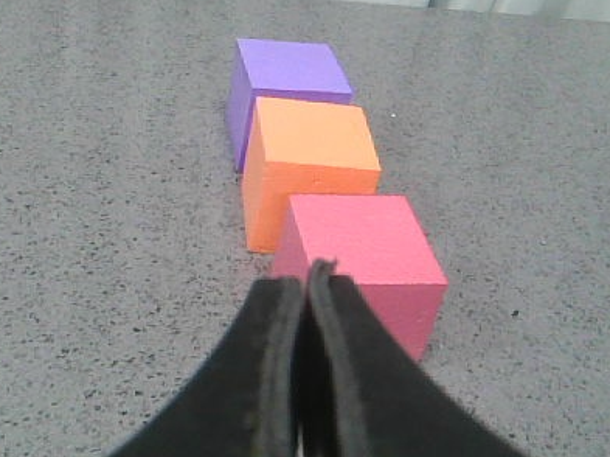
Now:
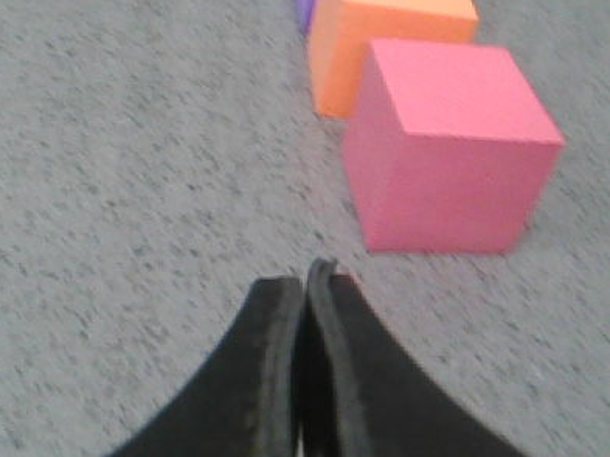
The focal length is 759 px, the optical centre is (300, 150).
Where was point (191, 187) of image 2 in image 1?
[136, 330]
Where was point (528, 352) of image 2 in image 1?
out of view
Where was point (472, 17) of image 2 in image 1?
[376, 168]
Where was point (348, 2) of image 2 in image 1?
[271, 162]
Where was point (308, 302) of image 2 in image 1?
on the gripper
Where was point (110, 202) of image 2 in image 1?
[65, 349]
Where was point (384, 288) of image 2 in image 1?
hidden
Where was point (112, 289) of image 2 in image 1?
[67, 432]
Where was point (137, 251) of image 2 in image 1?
[89, 393]
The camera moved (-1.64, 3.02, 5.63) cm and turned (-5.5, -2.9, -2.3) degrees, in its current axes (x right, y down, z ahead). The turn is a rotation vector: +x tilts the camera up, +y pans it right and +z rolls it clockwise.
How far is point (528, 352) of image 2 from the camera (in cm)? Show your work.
Same point in image 1: out of view, so can't triangulate
Estimated depth ≈ 26.8 cm
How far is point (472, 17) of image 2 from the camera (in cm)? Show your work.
Same point in image 1: (376, 168)
Lens distortion: small
With the camera's turn undone = (376, 168) rotated by (5.5, 2.9, 2.3) degrees = (416, 99)
Disparity in y = 99 - 17 = 82 px
Pixels from centre = 99 - 150 = -51 px
Depth = (focal length * move down - pixels from centre * move ahead) / disparity = (759 * 3.02 - (-51) * 5.63) / 82 = (2292.18 - (-287.13)) / 82 = 2579.31 / 82 = 31.5 cm
